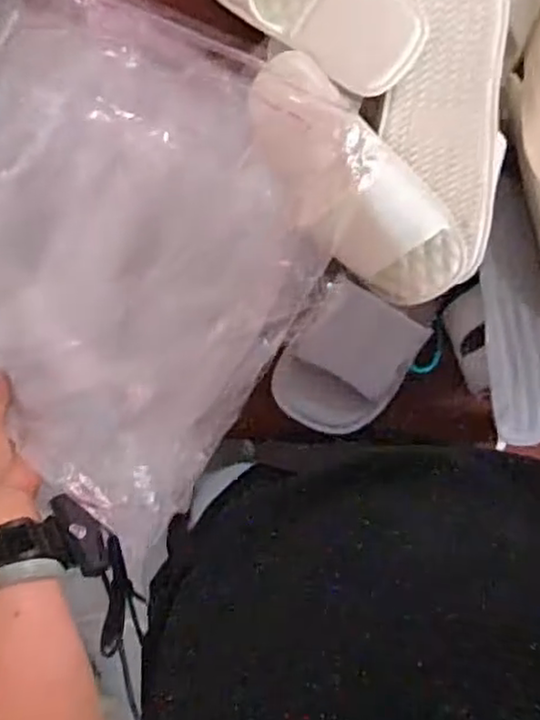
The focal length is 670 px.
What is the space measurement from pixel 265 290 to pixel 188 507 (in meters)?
0.194

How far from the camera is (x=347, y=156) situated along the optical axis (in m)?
0.526

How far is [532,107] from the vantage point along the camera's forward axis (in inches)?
22.27

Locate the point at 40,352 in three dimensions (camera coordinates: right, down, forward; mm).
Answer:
(-200, -6, 574)

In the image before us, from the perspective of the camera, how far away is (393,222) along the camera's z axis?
1.828 ft

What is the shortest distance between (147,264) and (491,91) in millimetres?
314

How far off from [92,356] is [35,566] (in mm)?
174

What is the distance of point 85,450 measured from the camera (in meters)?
0.569

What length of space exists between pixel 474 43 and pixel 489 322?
8.99 inches

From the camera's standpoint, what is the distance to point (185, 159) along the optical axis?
53.6cm

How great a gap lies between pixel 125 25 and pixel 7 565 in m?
0.421

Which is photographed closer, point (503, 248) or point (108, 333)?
point (108, 333)

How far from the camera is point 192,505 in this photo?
0.560 meters

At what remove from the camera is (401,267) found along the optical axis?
607mm

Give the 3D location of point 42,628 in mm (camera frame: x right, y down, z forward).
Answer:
(-169, 199, 489)

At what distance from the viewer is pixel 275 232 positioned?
0.562 m

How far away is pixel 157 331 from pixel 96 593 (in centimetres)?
21.8

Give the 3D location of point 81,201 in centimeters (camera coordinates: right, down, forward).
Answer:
(-15.3, -12.9, 53.5)

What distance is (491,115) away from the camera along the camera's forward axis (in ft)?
1.809

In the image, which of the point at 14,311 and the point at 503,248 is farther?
the point at 503,248
